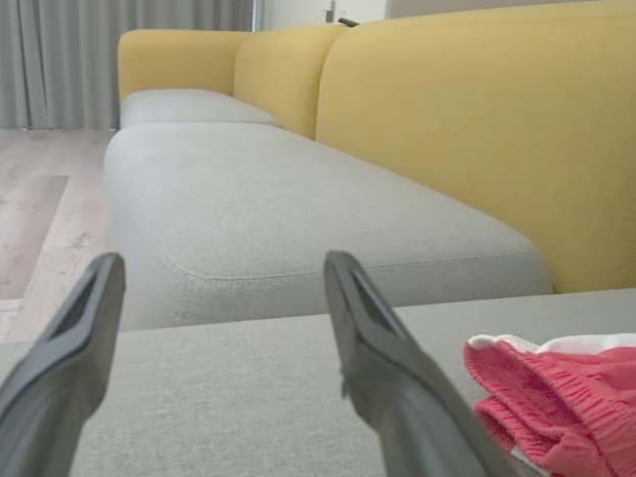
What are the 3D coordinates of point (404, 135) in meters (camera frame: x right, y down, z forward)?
(0.191, -0.233, 1.188)

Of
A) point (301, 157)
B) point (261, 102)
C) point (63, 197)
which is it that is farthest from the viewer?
point (261, 102)

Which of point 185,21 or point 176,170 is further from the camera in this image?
point 185,21

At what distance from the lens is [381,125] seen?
128.8 centimetres

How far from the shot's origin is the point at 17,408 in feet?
0.20

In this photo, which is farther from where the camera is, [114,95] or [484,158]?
[114,95]

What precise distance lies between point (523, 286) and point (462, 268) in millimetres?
111

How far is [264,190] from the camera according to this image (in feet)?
2.62

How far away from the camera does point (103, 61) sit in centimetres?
318.9

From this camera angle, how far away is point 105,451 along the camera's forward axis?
24.4 cm

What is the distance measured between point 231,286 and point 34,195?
1.61m

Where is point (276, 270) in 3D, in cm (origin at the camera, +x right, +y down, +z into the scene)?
(-5.0, 3.8, 59.9)

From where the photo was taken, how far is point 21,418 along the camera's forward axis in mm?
61

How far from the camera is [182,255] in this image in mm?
603

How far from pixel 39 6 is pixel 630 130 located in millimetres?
3396

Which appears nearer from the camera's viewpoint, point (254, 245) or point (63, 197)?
point (254, 245)

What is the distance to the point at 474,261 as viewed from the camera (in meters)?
0.72

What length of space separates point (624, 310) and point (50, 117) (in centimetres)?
349.8

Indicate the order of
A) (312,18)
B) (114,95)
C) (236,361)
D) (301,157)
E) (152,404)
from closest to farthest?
(152,404) < (236,361) < (301,157) < (312,18) < (114,95)

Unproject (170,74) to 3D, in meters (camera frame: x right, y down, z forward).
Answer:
(-0.800, -0.904, 2.642)

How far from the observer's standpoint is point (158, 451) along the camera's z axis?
249 mm

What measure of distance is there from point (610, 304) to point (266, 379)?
0.36 m

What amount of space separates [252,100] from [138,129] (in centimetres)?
105.9
